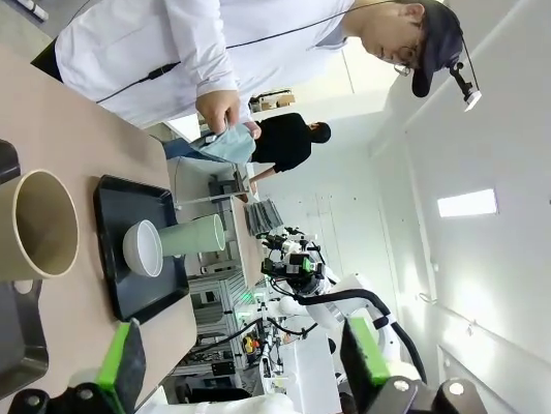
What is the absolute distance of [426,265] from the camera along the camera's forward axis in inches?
174.99

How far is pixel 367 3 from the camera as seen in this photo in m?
0.79

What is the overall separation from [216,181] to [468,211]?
3.53 meters

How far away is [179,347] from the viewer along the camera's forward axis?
874mm

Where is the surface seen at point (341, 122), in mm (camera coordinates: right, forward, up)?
(1024, 5659, 1306)

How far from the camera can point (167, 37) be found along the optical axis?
2.314 ft

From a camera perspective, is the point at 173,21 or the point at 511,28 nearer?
the point at 173,21

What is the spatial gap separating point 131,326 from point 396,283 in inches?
223.54

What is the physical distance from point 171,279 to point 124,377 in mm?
848

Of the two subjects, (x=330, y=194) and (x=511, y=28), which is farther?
(x=330, y=194)

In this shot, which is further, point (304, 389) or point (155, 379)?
point (304, 389)

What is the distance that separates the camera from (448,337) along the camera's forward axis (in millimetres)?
3747

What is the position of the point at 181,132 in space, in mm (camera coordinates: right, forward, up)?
(-363, 1404, 287)

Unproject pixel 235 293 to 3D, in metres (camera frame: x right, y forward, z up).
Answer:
(-0.295, 2.689, -0.632)

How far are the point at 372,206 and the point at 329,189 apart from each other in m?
0.71

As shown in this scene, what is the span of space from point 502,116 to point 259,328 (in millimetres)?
2535

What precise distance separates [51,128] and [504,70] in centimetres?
302.5

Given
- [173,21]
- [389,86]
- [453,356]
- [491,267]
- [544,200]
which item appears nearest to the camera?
[173,21]

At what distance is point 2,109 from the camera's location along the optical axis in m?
0.41

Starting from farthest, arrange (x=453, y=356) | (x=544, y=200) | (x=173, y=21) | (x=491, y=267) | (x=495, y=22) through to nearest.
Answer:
(x=453, y=356) > (x=491, y=267) > (x=495, y=22) > (x=544, y=200) > (x=173, y=21)

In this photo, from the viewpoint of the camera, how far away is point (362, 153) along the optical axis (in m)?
5.62

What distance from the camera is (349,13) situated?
2.626 feet

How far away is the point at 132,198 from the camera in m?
0.80
